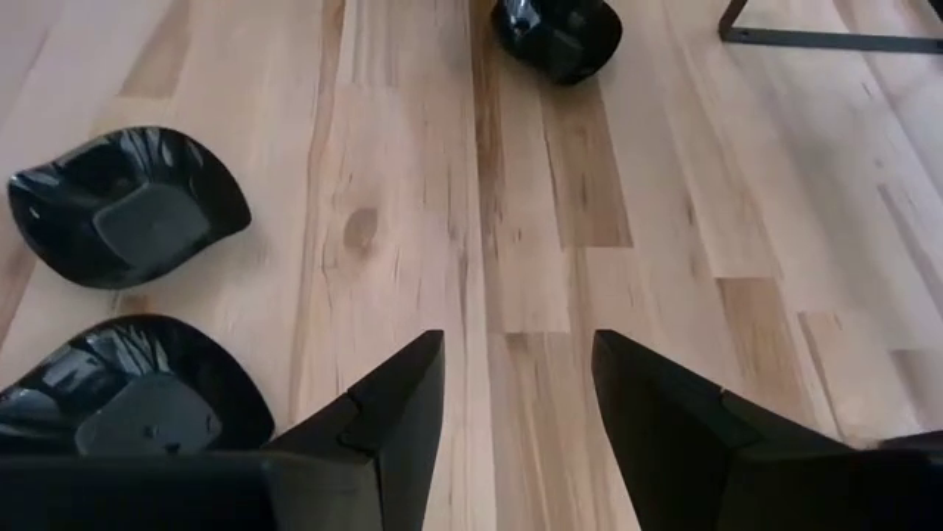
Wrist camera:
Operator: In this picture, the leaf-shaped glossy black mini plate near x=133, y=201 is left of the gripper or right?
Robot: left
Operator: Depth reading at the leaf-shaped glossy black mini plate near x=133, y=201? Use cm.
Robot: 24.7
